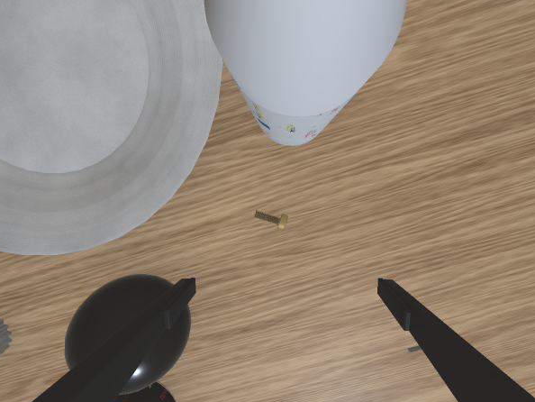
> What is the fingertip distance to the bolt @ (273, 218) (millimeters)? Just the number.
54
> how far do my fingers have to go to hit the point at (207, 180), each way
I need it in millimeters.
left by 55 / up by 51 / forward by 54
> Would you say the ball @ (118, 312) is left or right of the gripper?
left
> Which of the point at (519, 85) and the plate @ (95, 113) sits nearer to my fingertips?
plate @ (95, 113)
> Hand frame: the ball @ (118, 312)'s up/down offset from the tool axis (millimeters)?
down by 15
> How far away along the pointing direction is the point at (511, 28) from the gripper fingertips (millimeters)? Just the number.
58
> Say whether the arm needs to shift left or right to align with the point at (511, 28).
right
